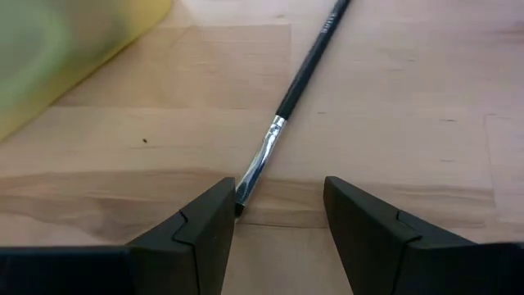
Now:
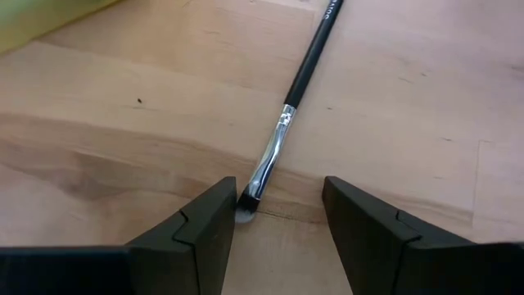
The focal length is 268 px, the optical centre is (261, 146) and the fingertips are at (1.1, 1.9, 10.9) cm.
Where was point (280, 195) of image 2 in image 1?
[287, 206]
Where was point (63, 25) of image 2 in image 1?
[71, 88]
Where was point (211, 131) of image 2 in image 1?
[212, 156]
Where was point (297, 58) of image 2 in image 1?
[282, 71]
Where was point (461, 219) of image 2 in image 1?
[480, 199]
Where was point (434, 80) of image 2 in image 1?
[425, 64]
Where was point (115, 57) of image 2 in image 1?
[118, 106]
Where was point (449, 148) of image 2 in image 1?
[452, 129]
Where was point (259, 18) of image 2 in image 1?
[241, 42]
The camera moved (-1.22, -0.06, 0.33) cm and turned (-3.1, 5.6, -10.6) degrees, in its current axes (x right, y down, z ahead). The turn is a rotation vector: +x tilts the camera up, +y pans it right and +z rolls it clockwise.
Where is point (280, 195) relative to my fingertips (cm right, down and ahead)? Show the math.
In image 1: (287, 206)
Lens distortion: small
With the camera's turn undone = (287, 206) rotated by (3.1, -5.6, 10.6) degrees = (251, 192)
Disparity in x = 251 − 280 = -29 px
Pixels from centre = 251 − 261 = -10 px
Depth = (focal length × move right − pixels from centre × move ahead) ÷ disparity = (268 × (-1.22) − (-10) × 0.33) ÷ (-29) = (-326.96 − (-3.3)) ÷ (-29) = -323.66 ÷ (-29) = 11.2 cm
Right of the camera = (x − centre x) × depth ÷ focal length = (280 − 261) × 11.2 ÷ 268 = 0.8 cm
Down from the camera = (y − centre y) × depth ÷ focal length = (195 − 146) × 11.2 ÷ 268 = 2.0 cm
From the fingertips = (right, down, depth) − fingertips = (0.8, 2.0, 11.2) − (1.1, 1.9, 10.9) = (-0.3, 0.1, 0.3) cm
Between the fingers? yes
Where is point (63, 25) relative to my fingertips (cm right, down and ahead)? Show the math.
In image 1: (71, 88)
Lens distortion: small
With the camera's turn undone = (71, 88) rotated by (3.1, -5.6, 10.6) degrees = (42, 27)
Disparity in x = 42 − 63 = -21 px
Pixels from centre = 42 − 261 = -219 px
Depth = (focal length × move right − pixels from centre × move ahead) ÷ disparity = (268 × (-1.22) − (-219) × 0.33) ÷ (-21) = (-326.96 − (-72.27)) ÷ (-21) = -254.69 ÷ (-21) = 12.1 cm
Right of the camera ≈ -9.1 cm
Down from the camera ≈ -5.5 cm
From the fingertips = (right, down, depth) − fingertips = (-9.1, -5.5, 12.1) − (1.1, 1.9, 10.9) = (-10.2, -7.4, 1.2) cm
Between the fingers? no
